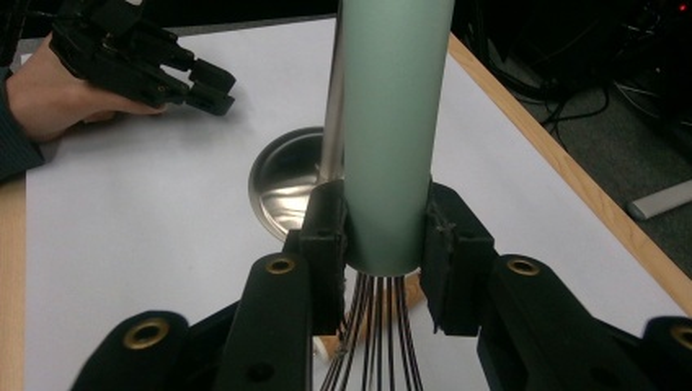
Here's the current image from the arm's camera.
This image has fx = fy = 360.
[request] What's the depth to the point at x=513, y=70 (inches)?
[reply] 58 in.
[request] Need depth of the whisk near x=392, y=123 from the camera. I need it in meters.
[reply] 0.08 m.
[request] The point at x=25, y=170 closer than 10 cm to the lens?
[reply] No.
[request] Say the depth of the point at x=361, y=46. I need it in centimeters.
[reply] 8 cm.
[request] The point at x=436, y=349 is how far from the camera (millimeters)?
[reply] 272 mm.
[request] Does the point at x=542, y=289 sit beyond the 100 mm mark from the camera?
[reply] No.
